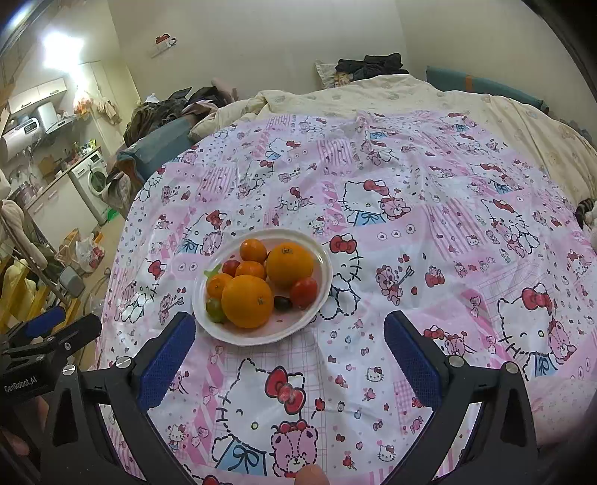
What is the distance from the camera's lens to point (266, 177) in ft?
1.738

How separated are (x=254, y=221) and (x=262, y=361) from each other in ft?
0.809

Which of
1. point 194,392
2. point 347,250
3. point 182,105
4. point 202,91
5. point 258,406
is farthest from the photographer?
point 202,91

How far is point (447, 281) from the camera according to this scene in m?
0.241

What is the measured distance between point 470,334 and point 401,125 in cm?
62.4

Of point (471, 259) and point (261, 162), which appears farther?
point (261, 162)

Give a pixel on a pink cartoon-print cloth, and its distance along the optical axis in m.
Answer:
(429, 224), 0.297 m

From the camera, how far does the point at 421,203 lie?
0.320 metres

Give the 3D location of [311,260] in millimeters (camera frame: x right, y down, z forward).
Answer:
(29, 15, 302)

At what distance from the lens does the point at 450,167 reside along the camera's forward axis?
38.9 cm

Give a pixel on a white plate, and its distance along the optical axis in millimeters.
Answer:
(321, 295), 272 millimeters

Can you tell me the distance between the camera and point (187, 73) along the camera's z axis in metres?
1.154

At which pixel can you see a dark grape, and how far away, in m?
(283, 303), 0.283 m

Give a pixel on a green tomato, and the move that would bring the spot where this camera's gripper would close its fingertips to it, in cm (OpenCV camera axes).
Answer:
[214,309], offset (-9.6, 4.0, 14.6)

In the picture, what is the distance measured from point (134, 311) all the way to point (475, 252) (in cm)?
52.9

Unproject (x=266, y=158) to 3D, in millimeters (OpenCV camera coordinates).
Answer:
(-59, -237, 573)

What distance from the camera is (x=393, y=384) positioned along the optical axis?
0.175 m

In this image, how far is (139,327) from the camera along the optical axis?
0.289 meters

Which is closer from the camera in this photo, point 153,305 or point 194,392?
point 194,392

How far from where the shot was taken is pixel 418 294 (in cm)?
25.0

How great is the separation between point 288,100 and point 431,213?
0.819 metres
